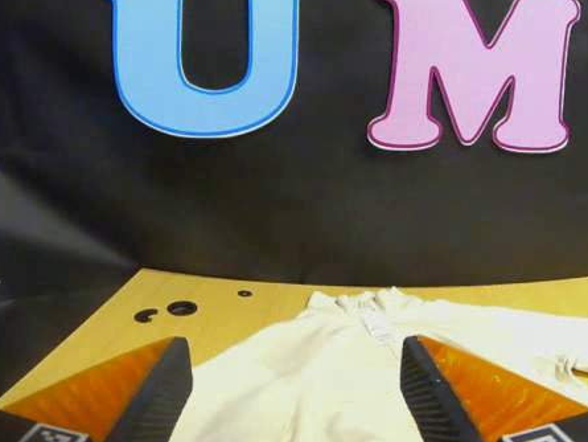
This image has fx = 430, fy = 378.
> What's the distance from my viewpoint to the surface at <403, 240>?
~72.5 cm.
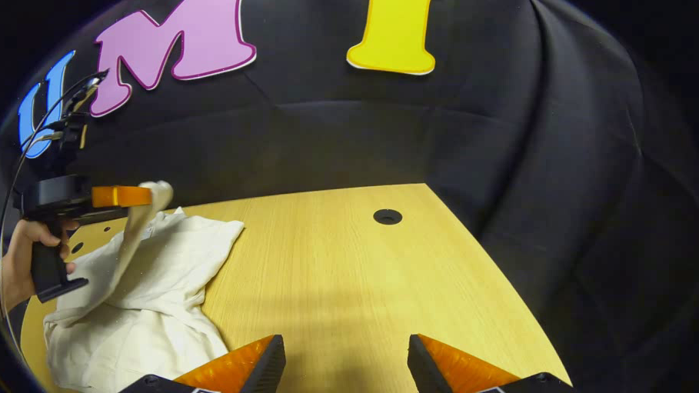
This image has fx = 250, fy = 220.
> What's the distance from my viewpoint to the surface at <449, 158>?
~58.0 cm.
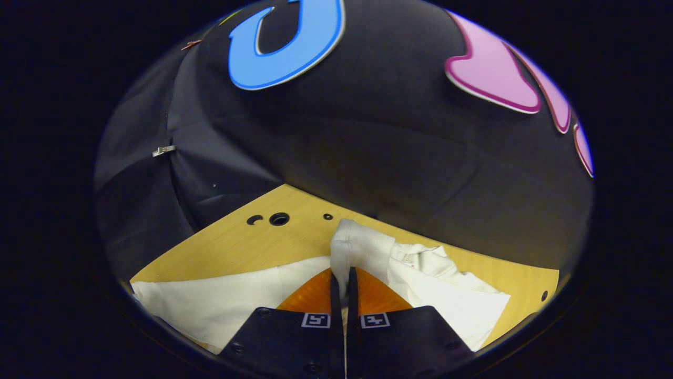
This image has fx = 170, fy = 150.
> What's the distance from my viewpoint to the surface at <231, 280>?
~23.2 cm.
